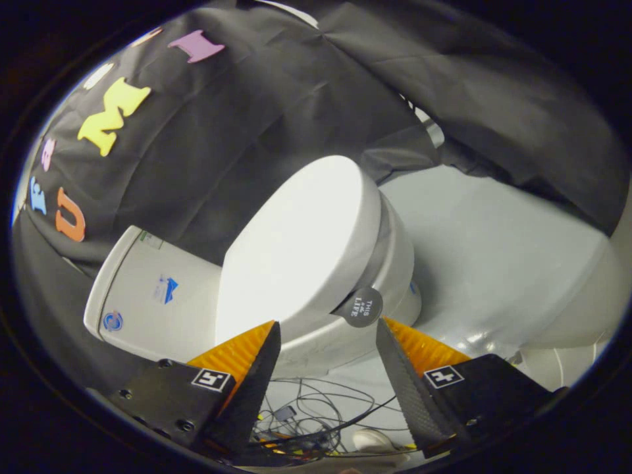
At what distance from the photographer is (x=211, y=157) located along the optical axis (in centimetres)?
80.7

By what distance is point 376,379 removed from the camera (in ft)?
1.389

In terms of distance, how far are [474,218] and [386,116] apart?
2.061 ft

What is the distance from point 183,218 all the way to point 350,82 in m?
1.069

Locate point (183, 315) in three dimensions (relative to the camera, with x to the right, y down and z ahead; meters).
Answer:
(-0.313, 0.205, 0.389)

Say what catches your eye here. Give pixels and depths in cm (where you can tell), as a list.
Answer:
- grey floor [495,249]: 43.1 cm
- toilet lid [291,243]

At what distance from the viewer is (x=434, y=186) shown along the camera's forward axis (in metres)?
0.742

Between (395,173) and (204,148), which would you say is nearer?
(204,148)

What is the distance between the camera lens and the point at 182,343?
0.329m

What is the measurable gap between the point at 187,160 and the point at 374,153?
872 millimetres

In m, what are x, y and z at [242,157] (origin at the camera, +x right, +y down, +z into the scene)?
(-0.340, -0.417, 0.863)

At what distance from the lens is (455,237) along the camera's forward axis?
0.551 meters

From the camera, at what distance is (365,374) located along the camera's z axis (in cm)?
45.3

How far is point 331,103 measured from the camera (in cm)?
74.6

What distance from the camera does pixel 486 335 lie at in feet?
1.041

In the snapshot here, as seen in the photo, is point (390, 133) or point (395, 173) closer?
point (390, 133)

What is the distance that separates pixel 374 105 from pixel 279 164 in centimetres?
54.1

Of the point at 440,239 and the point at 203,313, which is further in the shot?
the point at 440,239
